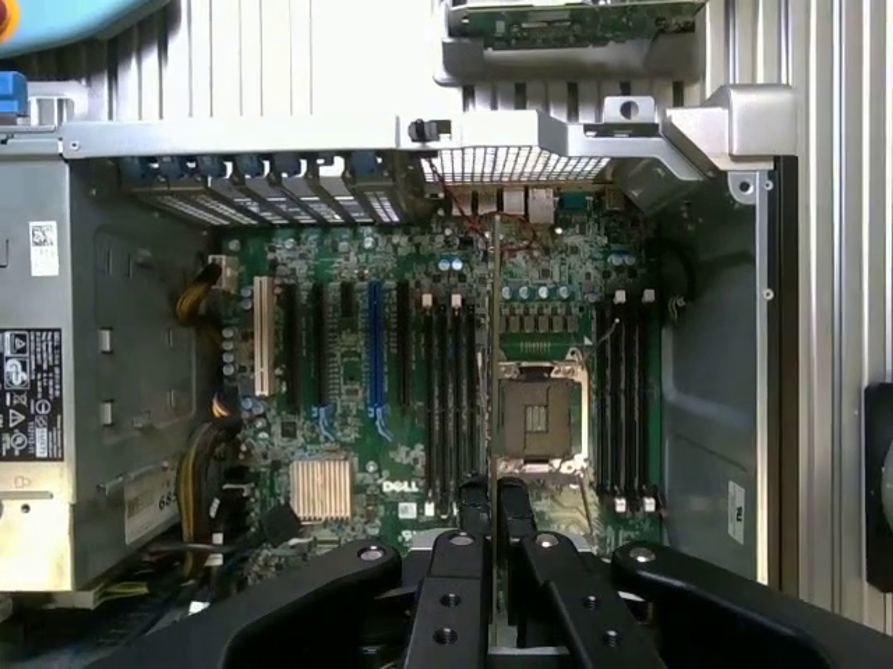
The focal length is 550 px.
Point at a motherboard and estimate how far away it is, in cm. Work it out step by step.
Pixel: (364, 333)
Opposite edges: (219, 396), (659, 364)
Size in pixels = √((659 − 219)² + (396 − 364)²) = 441 px
Real size ≈ 31.5 cm
Depth = focal length × real size ÷ size in pixels = 550 × 31.5 ÷ 441 = 39.3 cm
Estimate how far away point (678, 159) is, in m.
0.27
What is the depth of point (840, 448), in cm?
41.6
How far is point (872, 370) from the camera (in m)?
0.41
